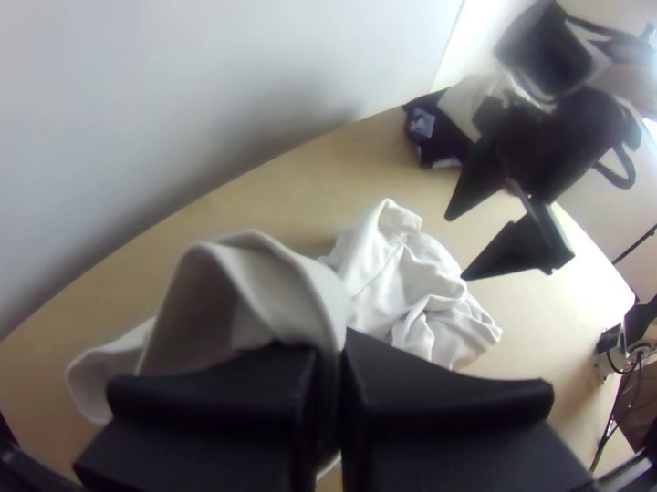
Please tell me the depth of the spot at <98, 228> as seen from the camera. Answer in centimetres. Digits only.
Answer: 44.0
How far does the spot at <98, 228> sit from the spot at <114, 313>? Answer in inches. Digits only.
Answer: 8.4
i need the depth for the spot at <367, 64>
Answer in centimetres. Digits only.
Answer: 66.5
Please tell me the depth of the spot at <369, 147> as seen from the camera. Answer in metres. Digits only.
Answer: 0.557
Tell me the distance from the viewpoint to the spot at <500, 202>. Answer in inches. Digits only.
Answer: 21.4
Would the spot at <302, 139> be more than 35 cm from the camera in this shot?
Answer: yes
